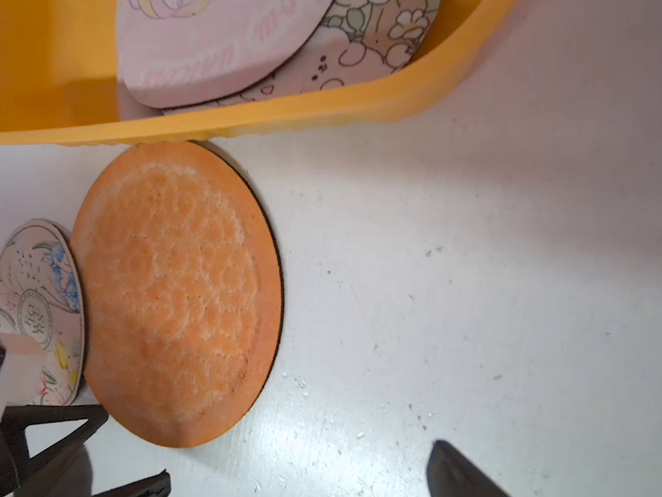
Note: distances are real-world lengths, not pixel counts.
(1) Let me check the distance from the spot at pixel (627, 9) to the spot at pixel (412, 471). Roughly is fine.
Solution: 9 inches
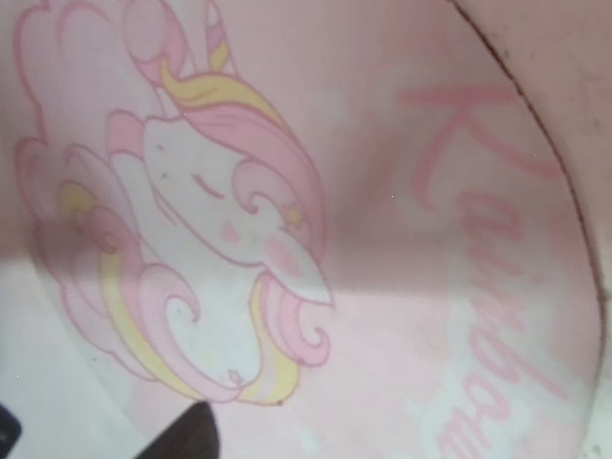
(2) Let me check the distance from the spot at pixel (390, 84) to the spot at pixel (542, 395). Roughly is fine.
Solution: 3 inches
